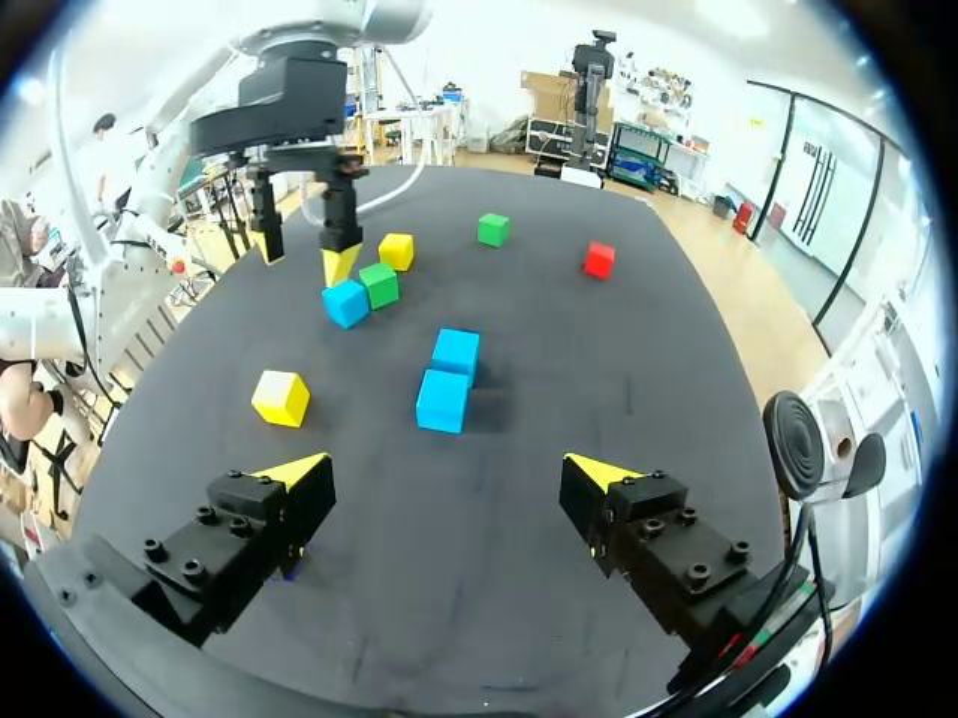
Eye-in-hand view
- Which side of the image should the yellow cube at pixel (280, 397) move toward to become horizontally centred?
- Right.
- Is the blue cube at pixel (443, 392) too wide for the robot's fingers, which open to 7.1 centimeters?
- Nope.
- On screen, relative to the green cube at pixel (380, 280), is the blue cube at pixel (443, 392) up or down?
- Down.
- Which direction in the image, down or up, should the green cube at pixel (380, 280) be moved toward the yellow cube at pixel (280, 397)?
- Down.
